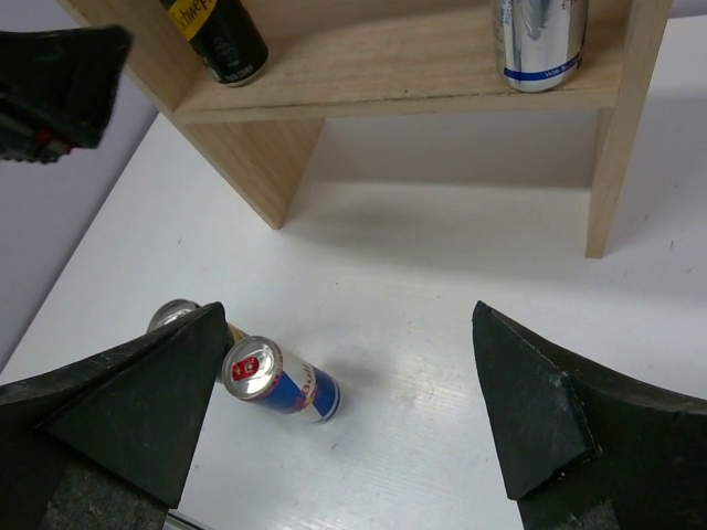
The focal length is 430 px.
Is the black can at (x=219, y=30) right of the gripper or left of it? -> Left
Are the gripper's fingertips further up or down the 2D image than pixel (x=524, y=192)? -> Down
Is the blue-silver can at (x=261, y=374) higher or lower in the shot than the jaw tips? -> Lower
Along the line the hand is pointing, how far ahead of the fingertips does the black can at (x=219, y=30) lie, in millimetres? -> About 279 millimeters
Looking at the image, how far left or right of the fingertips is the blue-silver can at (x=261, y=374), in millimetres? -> Left by 75 millimeters
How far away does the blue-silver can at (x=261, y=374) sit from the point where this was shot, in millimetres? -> About 341 millimeters
